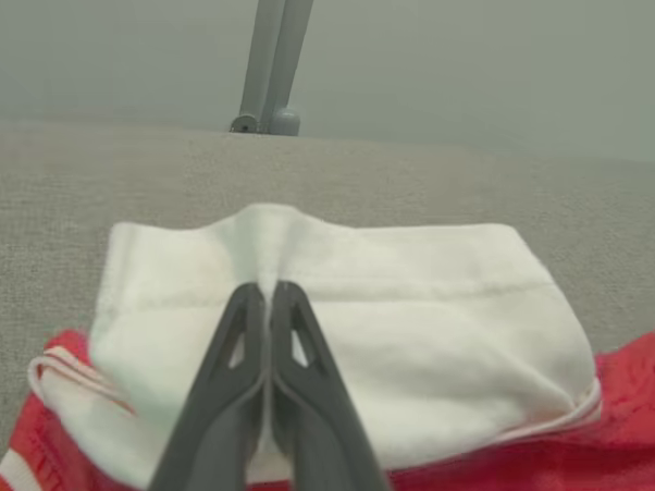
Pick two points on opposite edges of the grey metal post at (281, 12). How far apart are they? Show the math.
True size ≈ 6.7 cm
Edge pixels: (255, 8), (309, 18)
Size in pixels = √((309 - 255)² + (18 - 8)²) = 55 px
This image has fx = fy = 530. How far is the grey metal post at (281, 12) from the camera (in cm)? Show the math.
Depth = focal length · true size / size in pixels = 530 · 6.7 / 55 = 64.6 cm
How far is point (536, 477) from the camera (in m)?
0.195
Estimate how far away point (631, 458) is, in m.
0.208
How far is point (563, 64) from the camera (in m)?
0.741
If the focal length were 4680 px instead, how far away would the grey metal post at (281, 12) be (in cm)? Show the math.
Depth = focal length · true size / size in pixels = 4680 · 6.7 / 55 = 570.1 cm
